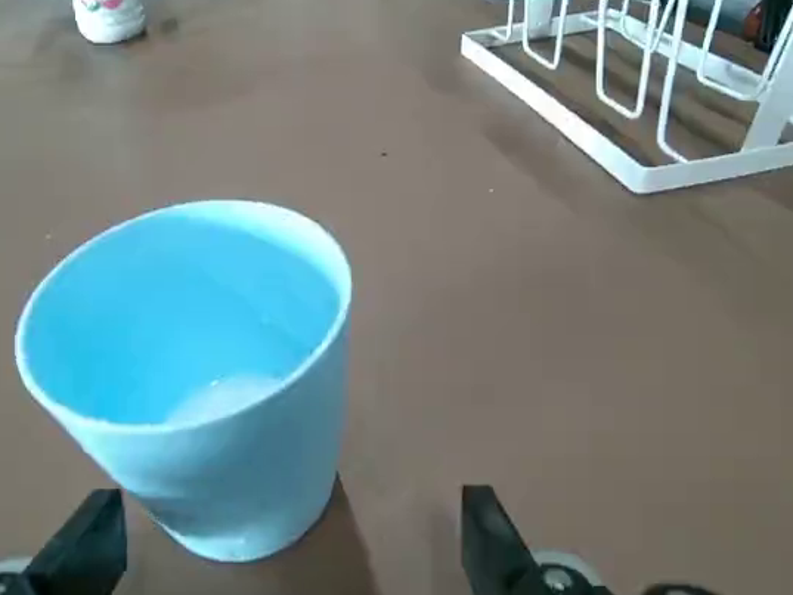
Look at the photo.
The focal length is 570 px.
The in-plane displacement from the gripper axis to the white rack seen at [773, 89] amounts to 21.8 cm right and 13.6 cm up.
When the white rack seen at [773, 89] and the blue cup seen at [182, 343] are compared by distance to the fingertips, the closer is the blue cup.
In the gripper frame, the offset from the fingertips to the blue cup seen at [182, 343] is 3.7 cm left, 3.6 cm up and 2.5 cm forward.
